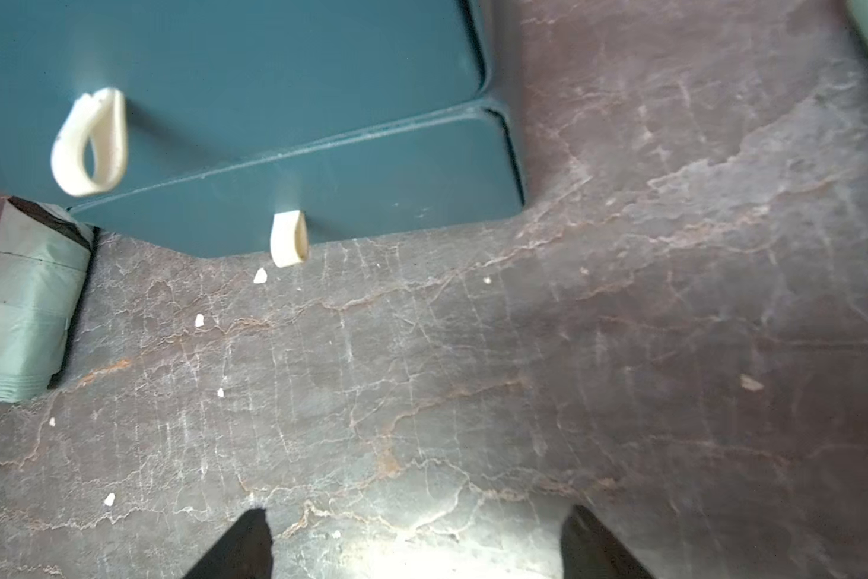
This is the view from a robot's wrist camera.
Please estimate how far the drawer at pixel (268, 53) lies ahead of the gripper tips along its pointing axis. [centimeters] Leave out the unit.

4.0

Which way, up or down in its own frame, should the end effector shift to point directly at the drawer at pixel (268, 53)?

up

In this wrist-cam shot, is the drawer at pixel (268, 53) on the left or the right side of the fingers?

left

